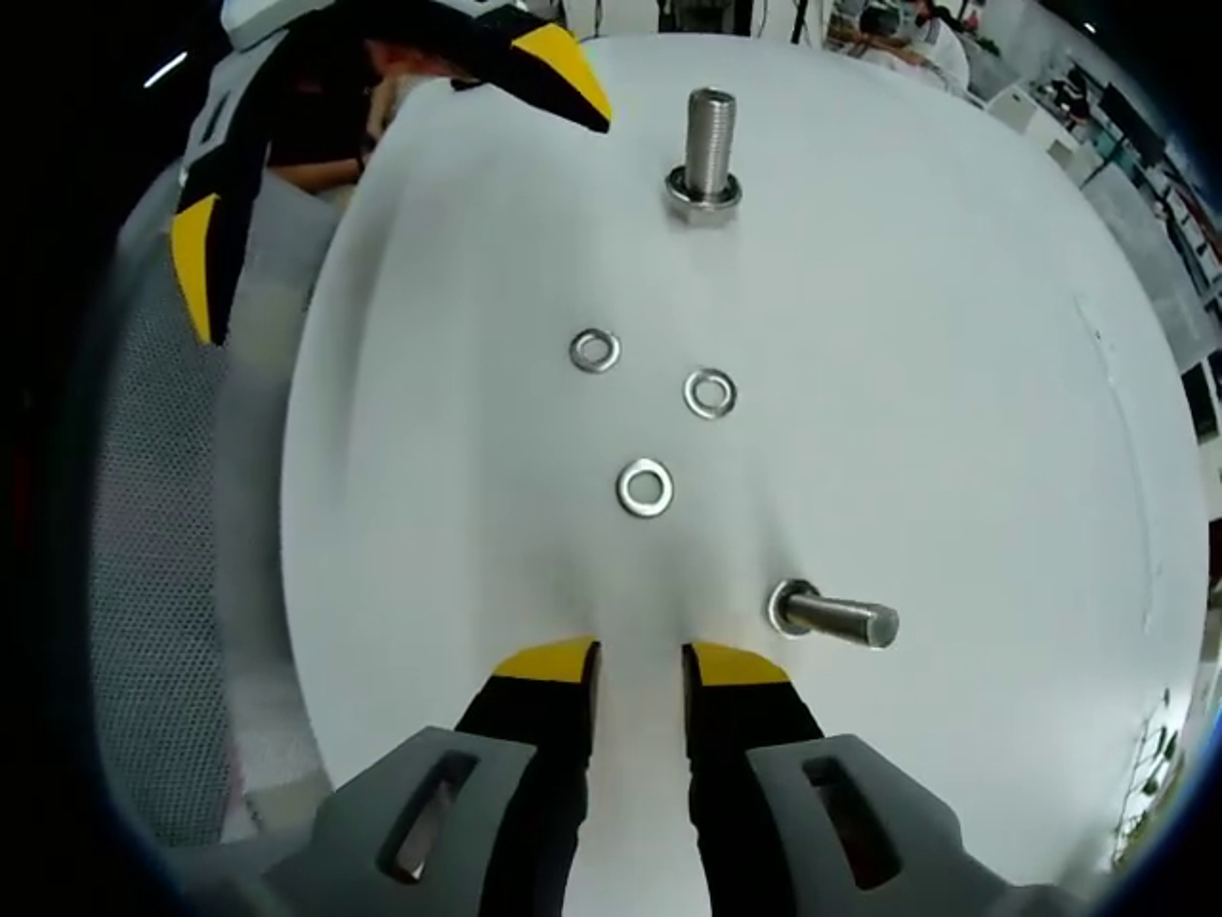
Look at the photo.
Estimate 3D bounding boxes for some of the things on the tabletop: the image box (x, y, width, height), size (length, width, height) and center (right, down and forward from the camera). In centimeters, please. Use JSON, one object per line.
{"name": "silver metal bolt", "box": [766, 579, 133, 69], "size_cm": [2.0, 1.6, 6.0], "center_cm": [5.5, 4.2, 9.1]}

